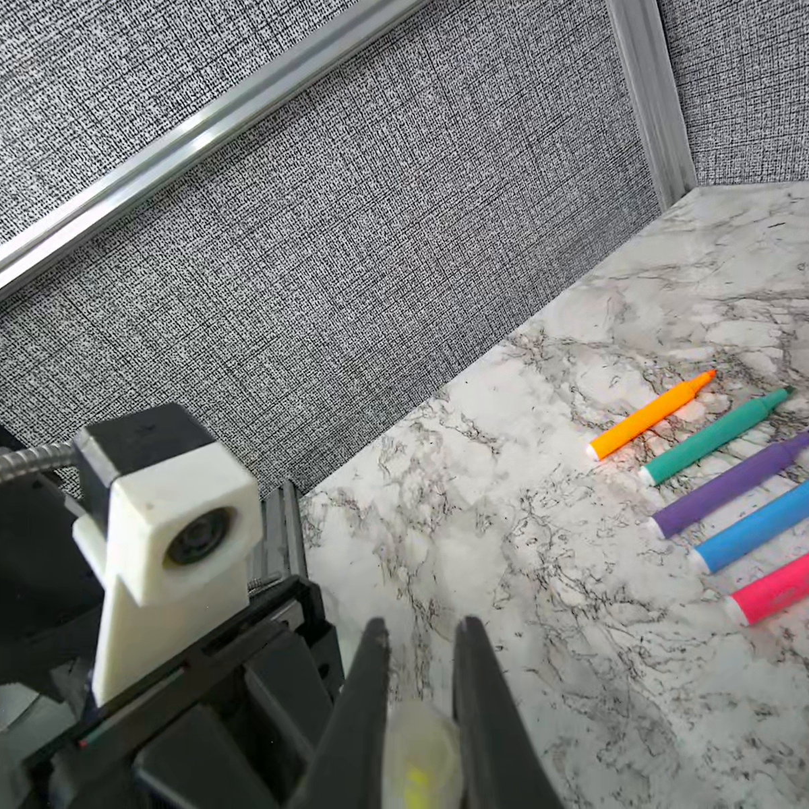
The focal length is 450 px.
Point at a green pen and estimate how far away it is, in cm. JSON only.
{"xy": [750, 414], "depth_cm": 32.5}
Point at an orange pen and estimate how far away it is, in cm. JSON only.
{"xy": [677, 397], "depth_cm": 37.2}
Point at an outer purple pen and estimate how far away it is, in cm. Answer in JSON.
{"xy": [781, 453], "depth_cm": 29.0}
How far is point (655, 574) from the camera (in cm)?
28.9
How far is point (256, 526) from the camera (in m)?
0.132
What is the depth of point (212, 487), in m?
0.118
